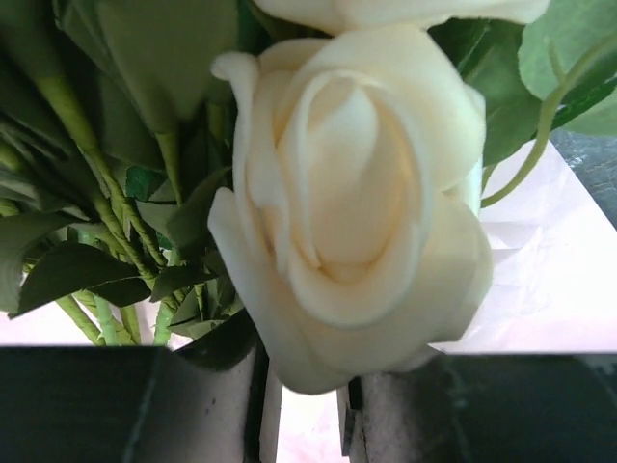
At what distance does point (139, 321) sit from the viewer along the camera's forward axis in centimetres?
18.8

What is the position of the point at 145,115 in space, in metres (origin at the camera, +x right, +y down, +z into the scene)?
(-0.042, -0.029, 0.093)

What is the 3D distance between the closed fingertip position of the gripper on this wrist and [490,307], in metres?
0.085

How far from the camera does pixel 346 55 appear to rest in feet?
0.227

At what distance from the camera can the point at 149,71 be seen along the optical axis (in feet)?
0.283

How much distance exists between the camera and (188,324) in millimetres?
141

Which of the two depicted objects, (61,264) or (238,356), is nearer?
(238,356)

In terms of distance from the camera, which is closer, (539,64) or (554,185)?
(539,64)

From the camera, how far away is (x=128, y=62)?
0.277 ft

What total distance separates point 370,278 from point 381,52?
4.2 centimetres

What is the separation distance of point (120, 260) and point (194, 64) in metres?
0.080

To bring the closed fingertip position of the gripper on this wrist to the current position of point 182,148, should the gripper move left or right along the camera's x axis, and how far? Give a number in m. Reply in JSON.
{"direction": "left", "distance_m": 0.034}

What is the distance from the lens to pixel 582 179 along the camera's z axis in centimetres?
13.6

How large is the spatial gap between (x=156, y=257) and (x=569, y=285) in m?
0.167

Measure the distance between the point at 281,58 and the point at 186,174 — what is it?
0.150 feet

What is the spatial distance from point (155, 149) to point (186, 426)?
7.9cm

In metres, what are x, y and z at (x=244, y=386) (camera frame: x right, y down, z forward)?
(-0.014, 0.031, 0.076)

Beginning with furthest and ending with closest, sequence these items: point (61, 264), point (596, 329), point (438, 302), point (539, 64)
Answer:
point (596, 329)
point (61, 264)
point (539, 64)
point (438, 302)

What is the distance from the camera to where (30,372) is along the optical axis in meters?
0.033

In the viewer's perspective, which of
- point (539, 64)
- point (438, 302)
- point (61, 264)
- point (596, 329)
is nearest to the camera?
point (438, 302)

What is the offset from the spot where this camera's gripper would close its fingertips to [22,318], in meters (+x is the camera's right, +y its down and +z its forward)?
(-0.153, 0.027, 0.048)

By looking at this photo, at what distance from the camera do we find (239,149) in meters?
0.077

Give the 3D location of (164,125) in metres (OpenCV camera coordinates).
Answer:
(-0.038, -0.027, 0.096)

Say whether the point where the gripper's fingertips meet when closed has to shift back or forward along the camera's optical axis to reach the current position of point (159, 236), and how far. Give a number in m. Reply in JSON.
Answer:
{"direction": "back", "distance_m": 0.022}

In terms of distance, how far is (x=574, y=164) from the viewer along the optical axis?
133 mm

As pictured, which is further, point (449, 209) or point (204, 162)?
point (204, 162)

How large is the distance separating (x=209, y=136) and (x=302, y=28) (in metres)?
0.037
